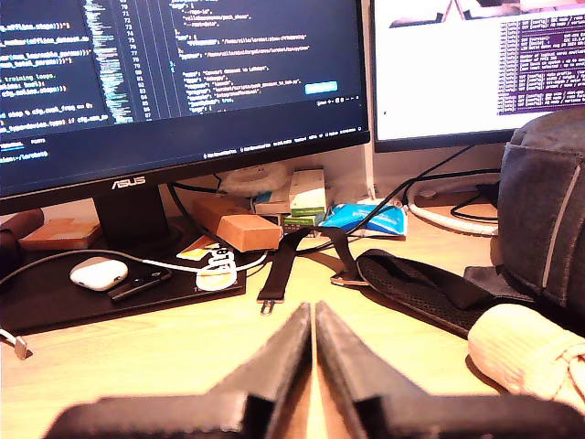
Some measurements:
From the camera's viewpoint, the farther of the spot at pixel column 229, row 31 and the socks near column 526, row 352 is the spot at pixel column 229, row 31.
From the look of it, the spot at pixel column 408, row 51 is 21.4 in from the camera.
Between the spot at pixel column 520, row 48 and the spot at pixel column 173, row 75, the greater distance from the camera belongs to the spot at pixel column 520, row 48.
The distance from the socks near column 526, row 352 to the spot at pixel column 229, row 31 is 16.1 in.
